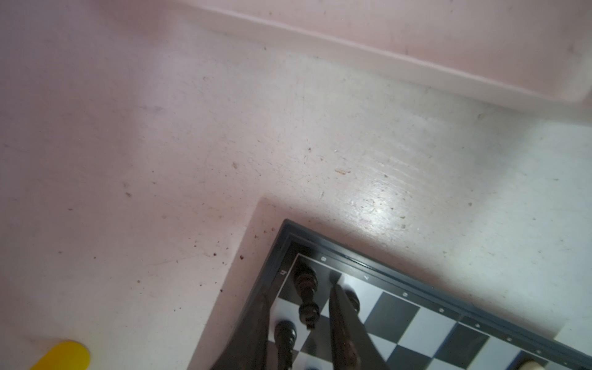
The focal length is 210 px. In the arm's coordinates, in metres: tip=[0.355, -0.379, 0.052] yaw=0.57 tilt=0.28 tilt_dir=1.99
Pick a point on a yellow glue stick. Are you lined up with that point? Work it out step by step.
Yellow glue stick: at (63, 355)
Spot straight below the gripper: (294, 274)
Gap right in the image: about -0.145 m
Gap up in the image: about -0.058 m
Image right, in the arm's axes = (cos(yaw), sin(yaw)) = (cos(0.57), sin(0.57)) = (0.842, 0.540)
Image up, in the arm's axes = (-sin(yaw), cos(yaw)) = (-0.540, 0.842)
Move = gap right * image right + gap up * image up = -0.145 * (0.842, 0.540) + (-0.058) * (-0.540, 0.842) = (-0.091, -0.127) m
Goal = tip + move = (0.355, -0.379) + (-0.091, -0.127) = (0.264, -0.506) m
Distance to move = sqrt((-0.091)^2 + (-0.127)^2) = 0.156 m
Lined up (within 0.02 m)? 0.156 >= 0.02, so no
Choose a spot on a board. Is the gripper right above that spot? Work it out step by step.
Board: at (417, 320)
Spot straight below the gripper: (294, 274)
Gap right in the image: about 0.075 m
Gap up in the image: about -0.034 m
Image right, in the arm's axes = (cos(yaw), sin(yaw)) = (cos(0.57), sin(0.57)) = (0.842, 0.540)
Image up, in the arm's axes = (-sin(yaw), cos(yaw)) = (-0.540, 0.842)
Move = gap right * image right + gap up * image up = 0.075 * (0.842, 0.540) + (-0.034) * (-0.540, 0.842) = (0.082, 0.012) m
Goal = tip + move = (0.355, -0.379) + (0.082, 0.012) = (0.437, -0.367) m
Distance to move = sqrt(0.082^2 + 0.012^2) = 0.083 m
Lined up (within 0.02 m)? 0.083 >= 0.02, so no
